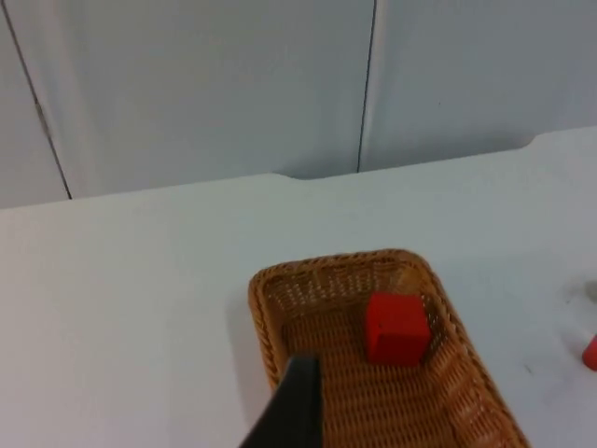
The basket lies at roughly 57cm from the camera.
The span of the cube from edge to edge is 7cm.
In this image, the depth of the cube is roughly 53cm.
